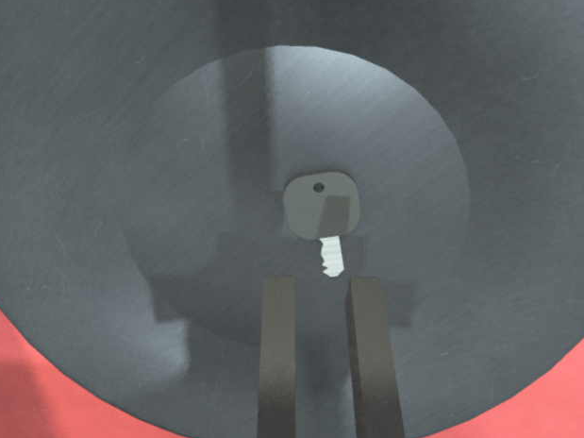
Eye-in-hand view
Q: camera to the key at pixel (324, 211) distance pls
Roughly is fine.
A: 167 millimeters
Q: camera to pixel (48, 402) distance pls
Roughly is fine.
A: 241 millimeters
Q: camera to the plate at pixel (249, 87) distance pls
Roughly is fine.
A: 147 millimeters
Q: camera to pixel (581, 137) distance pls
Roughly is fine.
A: 140 millimeters
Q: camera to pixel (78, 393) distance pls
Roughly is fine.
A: 236 millimeters
